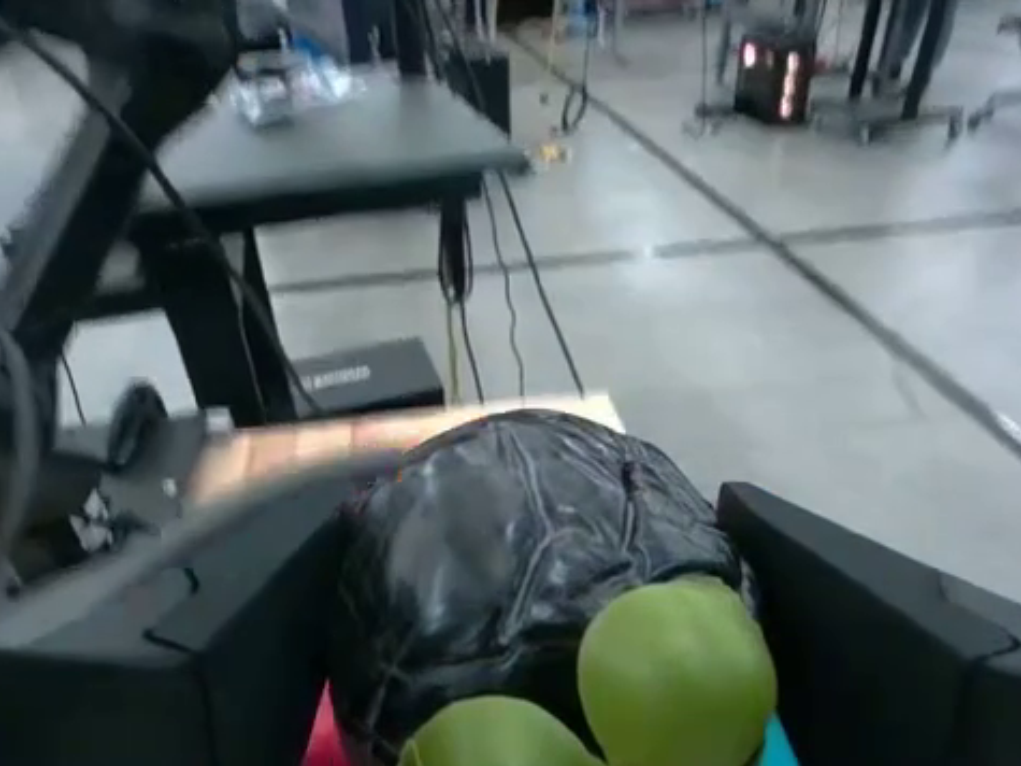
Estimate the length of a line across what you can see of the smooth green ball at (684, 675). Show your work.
Physical span: about 2.1 cm
Opposite edges: (579, 675), (774, 675)
Span in the image = 774 - 579 = 195 px
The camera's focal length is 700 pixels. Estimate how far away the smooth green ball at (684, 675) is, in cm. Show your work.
Depth = focal length * physical span / span in the image = 700 * 2.1 / 195 = 7.5 cm
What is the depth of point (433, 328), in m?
2.468
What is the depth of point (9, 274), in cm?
38.5
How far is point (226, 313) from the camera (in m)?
0.812
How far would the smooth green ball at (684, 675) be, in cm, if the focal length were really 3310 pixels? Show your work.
Depth = focal length * physical span / span in the image = 3310 * 2.1 / 195 = 35.6 cm
